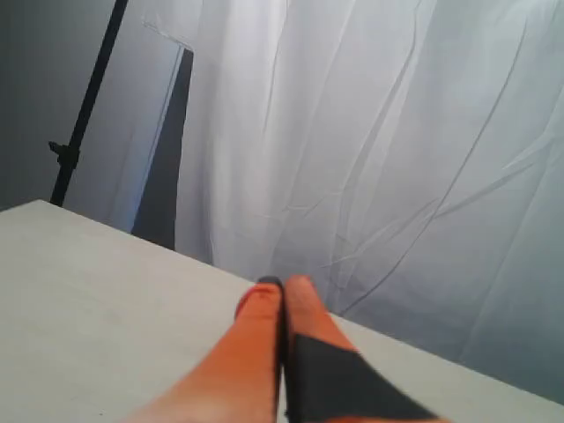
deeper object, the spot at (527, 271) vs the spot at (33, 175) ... the spot at (33, 175)
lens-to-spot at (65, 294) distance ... 49.8 cm
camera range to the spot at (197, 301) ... 58.5 cm
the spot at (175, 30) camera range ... 79.6 cm
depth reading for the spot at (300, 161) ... 79.2 cm
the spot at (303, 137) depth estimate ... 78.1 cm
